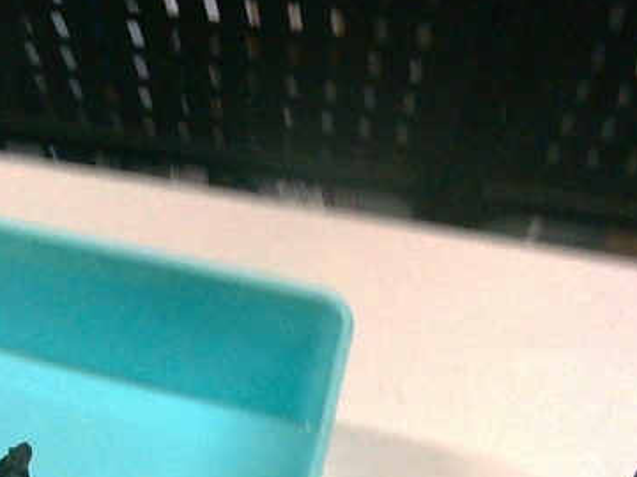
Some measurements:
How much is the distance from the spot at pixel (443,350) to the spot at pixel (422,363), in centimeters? 1.4 cm.
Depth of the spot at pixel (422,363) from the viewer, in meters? 0.356 m.
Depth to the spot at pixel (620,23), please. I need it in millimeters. 590 mm.
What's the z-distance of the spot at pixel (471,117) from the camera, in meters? 0.671 m.
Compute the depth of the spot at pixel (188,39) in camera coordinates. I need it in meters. 0.661 m.
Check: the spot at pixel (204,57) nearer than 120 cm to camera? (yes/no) Yes.
